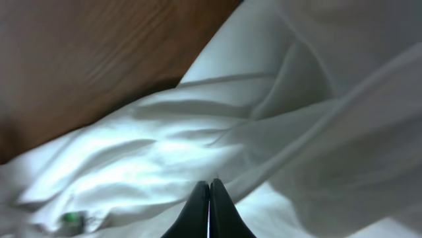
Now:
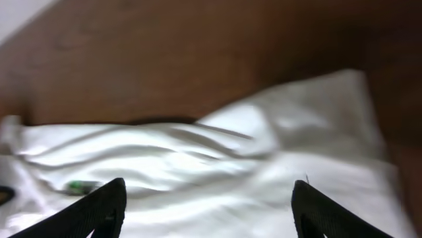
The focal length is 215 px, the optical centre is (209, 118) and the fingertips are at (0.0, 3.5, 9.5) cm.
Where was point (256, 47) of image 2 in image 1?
out of view
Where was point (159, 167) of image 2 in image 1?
[145, 169]
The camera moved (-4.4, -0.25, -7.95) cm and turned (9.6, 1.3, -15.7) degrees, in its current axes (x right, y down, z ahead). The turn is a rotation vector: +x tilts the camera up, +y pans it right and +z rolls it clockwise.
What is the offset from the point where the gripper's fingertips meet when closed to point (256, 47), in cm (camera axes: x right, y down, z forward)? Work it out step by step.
Same point in image 1: out of view, so can't triangulate
Depth ≈ 22.0 cm
Right of the camera = (x − centre x) × depth ÷ focal length = (256 − 209) × 22.0 ÷ 215 = 4.8 cm
Down from the camera = (y − centre y) × depth ÷ focal length = (47 − 118) × 22.0 ÷ 215 = -7.3 cm
Offset = (right, down, depth) − fingertips = (4.8, -7.3, 22.0) − (0.0, 3.5, 9.5) = (4.8, -10.8, 12.5) cm
Between the fingers? no
